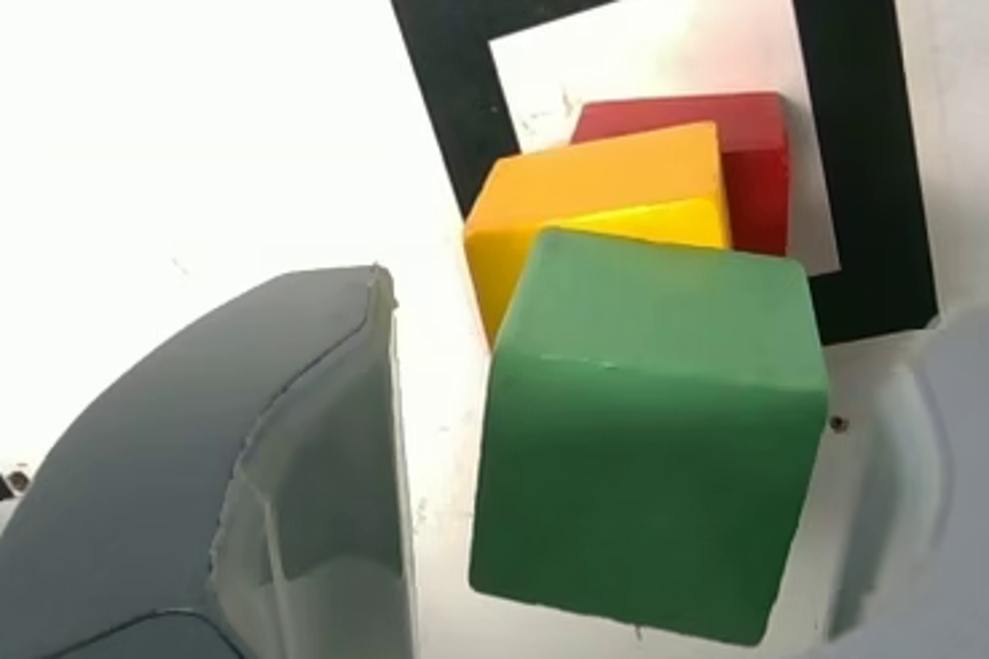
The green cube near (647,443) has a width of 4 centimetres.
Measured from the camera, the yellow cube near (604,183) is 17 centimetres away.
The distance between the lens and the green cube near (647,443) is 13 centimetres.
